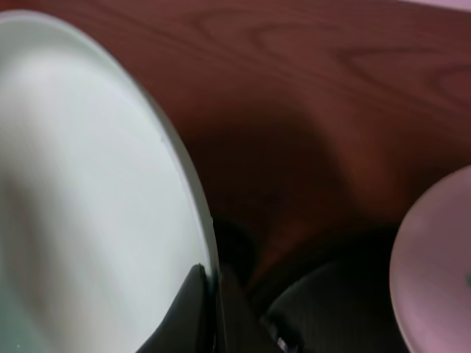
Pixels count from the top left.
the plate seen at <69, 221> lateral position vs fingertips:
left: 7 centimeters
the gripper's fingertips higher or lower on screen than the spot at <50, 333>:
higher
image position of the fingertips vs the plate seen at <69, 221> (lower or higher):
lower
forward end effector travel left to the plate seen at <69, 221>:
6 centimeters
